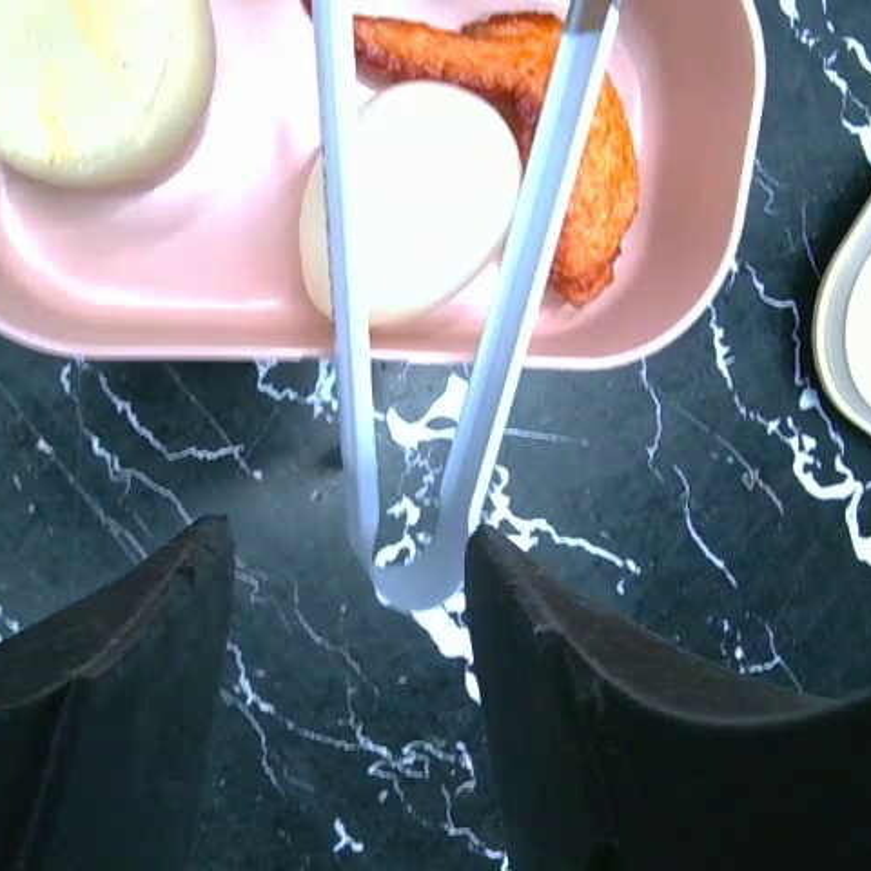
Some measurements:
If this picture were projected onto a screen, which side would the round tan bun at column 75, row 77 be on for the audience in front: left or right?
=> left
If this image is rotated 90 degrees counterclockwise, would the round tan bun end up below or above the gripper?
=> below
